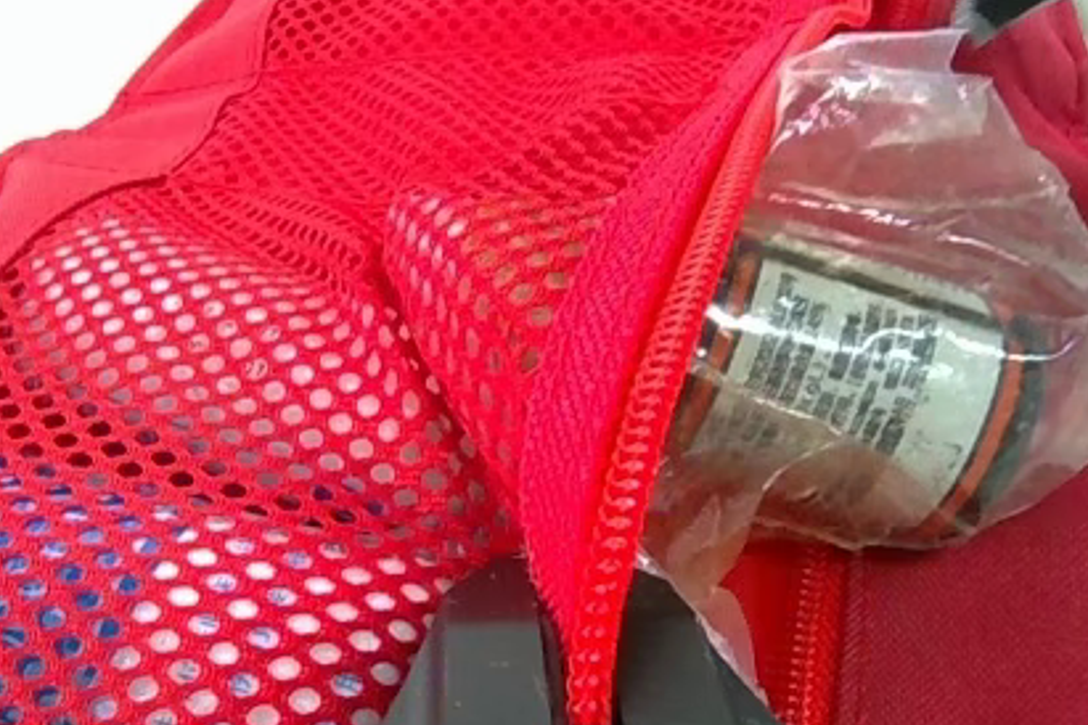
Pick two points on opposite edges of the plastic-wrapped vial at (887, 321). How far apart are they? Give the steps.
True size: about 6.1 cm
Edges: (865, 36), (906, 545)
Size in pixels = sqrt((906 - 865)^2 + (545 - 36)^2) = 511 px
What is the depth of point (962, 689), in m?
0.115
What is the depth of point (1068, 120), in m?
0.171
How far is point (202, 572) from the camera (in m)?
0.101
